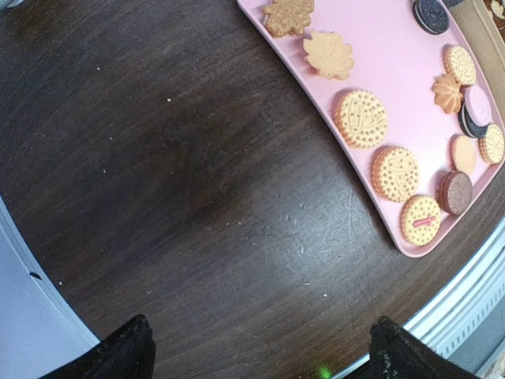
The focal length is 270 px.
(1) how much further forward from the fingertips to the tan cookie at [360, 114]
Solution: about 14 centimetres
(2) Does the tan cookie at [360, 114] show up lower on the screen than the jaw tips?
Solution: no
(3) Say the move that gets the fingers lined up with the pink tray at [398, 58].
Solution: right: 13 centimetres / up: 12 centimetres
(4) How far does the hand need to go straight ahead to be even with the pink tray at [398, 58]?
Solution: about 18 centimetres
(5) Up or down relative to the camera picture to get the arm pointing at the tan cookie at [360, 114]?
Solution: up
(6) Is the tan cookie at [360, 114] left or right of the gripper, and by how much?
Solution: right: 8 centimetres
